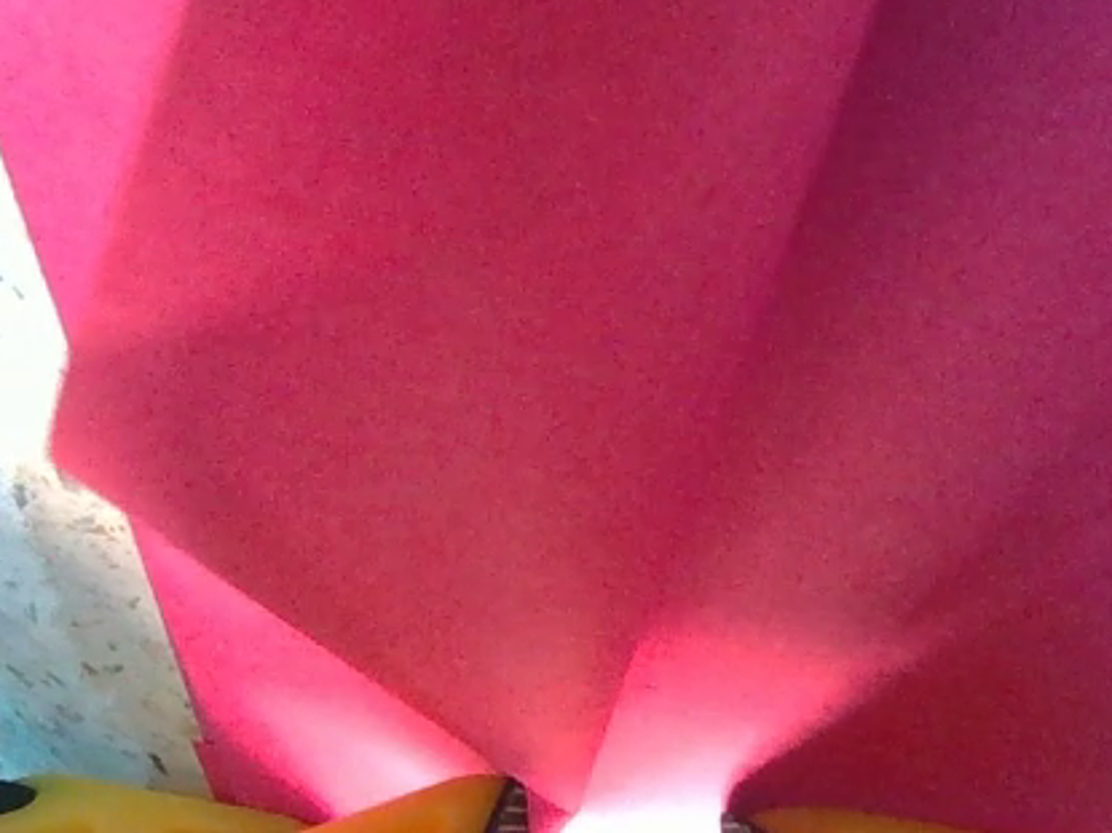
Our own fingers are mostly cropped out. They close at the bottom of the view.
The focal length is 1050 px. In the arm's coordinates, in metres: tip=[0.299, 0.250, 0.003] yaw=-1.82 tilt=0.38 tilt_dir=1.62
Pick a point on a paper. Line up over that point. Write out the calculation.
Paper: at (582, 317)
Going straight down, the gripper lands at: (655, 824)
Offset right in the picture ≈ -0.004 m
Offset up in the picture ≈ 0.049 m
Picture right, in the arm's axes = (cos(yaw), sin(yaw)) = (cos(-1.82), sin(-1.82)) = (-0.247, -0.969)
Picture up, in the arm's axes = (-sin(yaw), cos(yaw)) = (0.969, -0.247)
Move = offset right × picture right + offset up × picture up = -0.004 × (-0.247, -0.969) + 0.049 × (0.969, -0.247) = (0.048, -0.008) m
Goal = tip + move = (0.299, 0.250) + (0.048, -0.008) = (0.347, 0.242) m
Length of the move = √(0.048² + (-0.008)²) = 0.049 m
Lined up to begin with (within 0.02 m)? 0.049 ≥ 0.02, so no
